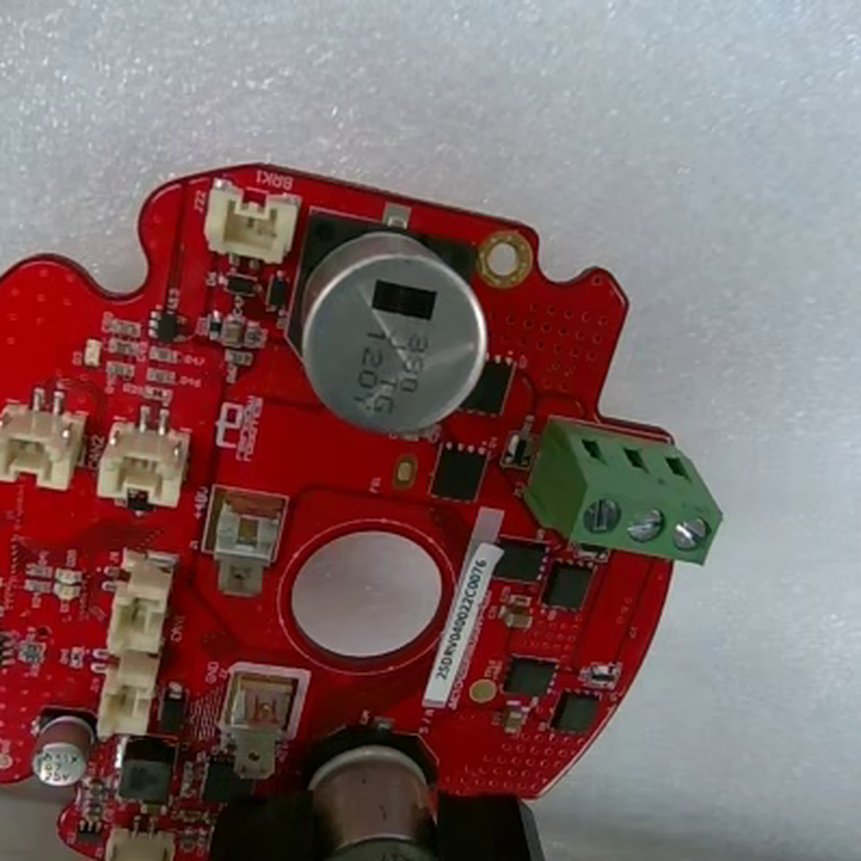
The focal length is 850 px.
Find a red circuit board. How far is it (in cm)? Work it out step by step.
Position in the image: (1, 559)
Edges: (192, 179), (321, 742)
Size in pixels = √((321 - 192)² + (742 - 179)²) = 578 px
Real size ≈ 7.4 cm
Distance from the camera = focal length · real size / size in pixels = 850 · 7.4 / 578 = 10.9 cm
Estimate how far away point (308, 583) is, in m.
0.11
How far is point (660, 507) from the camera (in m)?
0.10
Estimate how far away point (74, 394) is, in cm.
9.4
